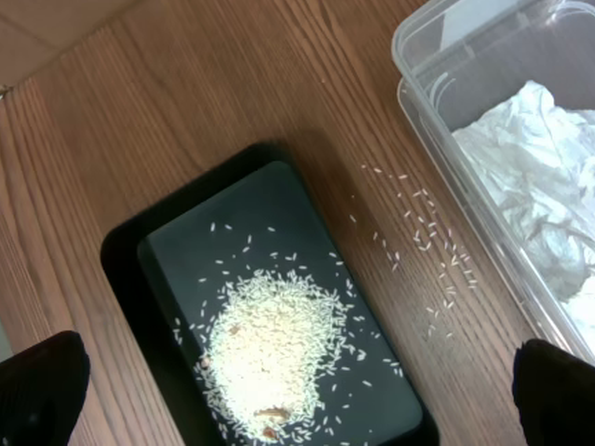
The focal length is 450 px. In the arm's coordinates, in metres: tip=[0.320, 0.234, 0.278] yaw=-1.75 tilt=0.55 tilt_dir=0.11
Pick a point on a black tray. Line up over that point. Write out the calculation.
Black tray: pixel (165, 247)
Going straight down, the gripper lands at: (360, 264)
Gap right in the image ≈ -0.177 m
Gap up in the image ≈ 0.012 m
Image right, in the arm's axes = (cos(yaw), sin(yaw)) = (cos(-1.75), sin(-1.75)) = (-0.178, -0.984)
Image up, in the arm's axes = (-sin(yaw), cos(yaw)) = (0.984, -0.178)
Move = gap right × image right + gap up × image up = -0.177 × (-0.178, -0.984) + 0.012 × (0.984, -0.178) = (0.043, 0.172) m
Target = tip + move = (0.320, 0.234) + (0.043, 0.172) = (0.363, 0.406) m
Length of the move = √(0.043² + 0.172²) = 0.177 m
Lined up before the move (within 0.02 m)? 0.177 ≥ 0.02, so no
